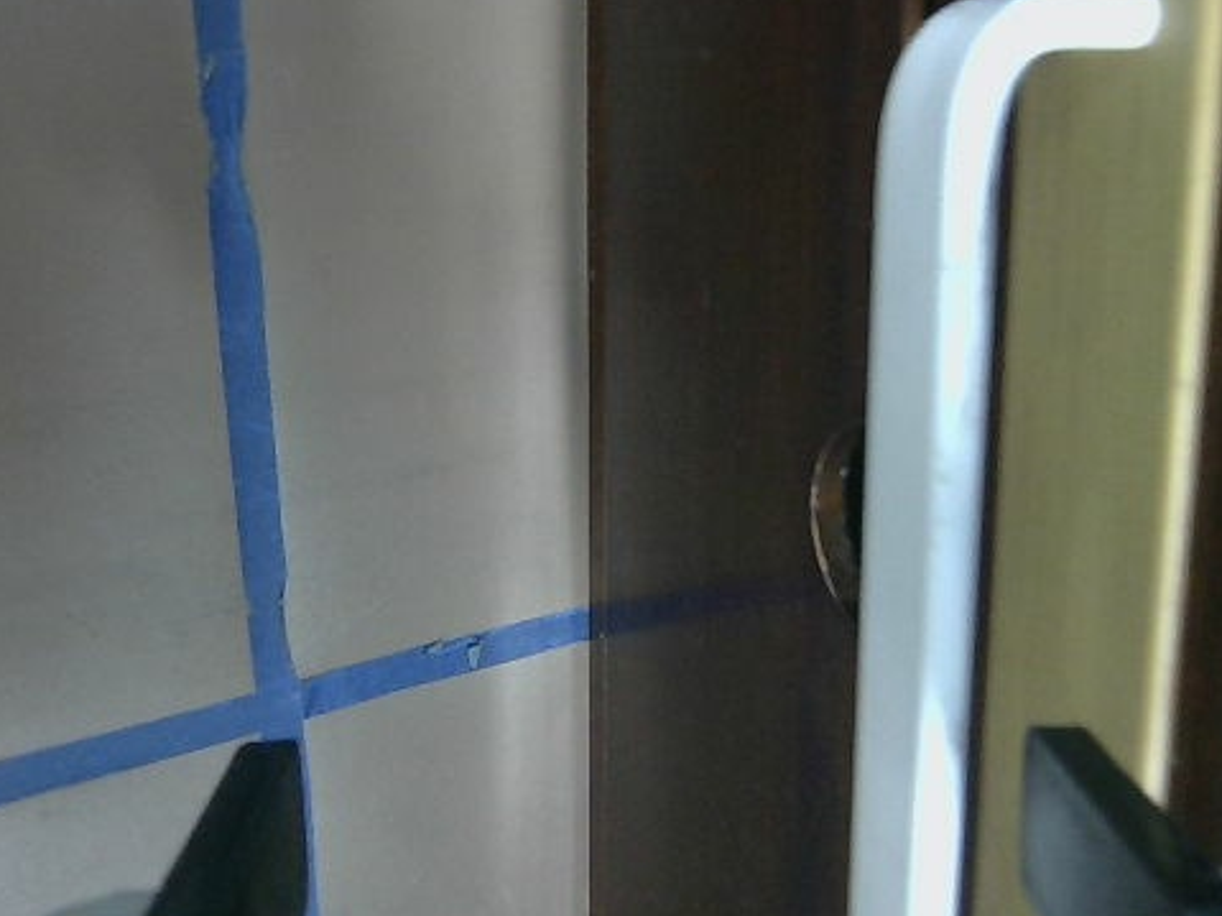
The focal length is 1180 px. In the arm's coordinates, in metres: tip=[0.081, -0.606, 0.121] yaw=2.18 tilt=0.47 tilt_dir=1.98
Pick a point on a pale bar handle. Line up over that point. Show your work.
Pale bar handle: at (940, 486)
Spot straight below the gripper: (367, 488)
Offset right in the image ≈ 0.035 m
Offset up in the image ≈ 0.038 m
Image right, in the arm's axes = (cos(yaw), sin(yaw)) = (cos(2.18), sin(2.18)) = (-0.572, 0.820)
Image up, in the arm's axes = (-sin(yaw), cos(yaw)) = (-0.820, -0.572)
Move = offset right × image right + offset up × image up = 0.035 × (-0.572, 0.820) + 0.038 × (-0.820, -0.572) = (-0.051, 0.007) m
Goal = tip + move = (0.081, -0.606) + (-0.051, 0.007) = (0.030, -0.599) m
Length of the move = √((-0.051)² + 0.007²) = 0.051 m
Already lined up (within 0.02 m)? 0.051 ≥ 0.02, so no
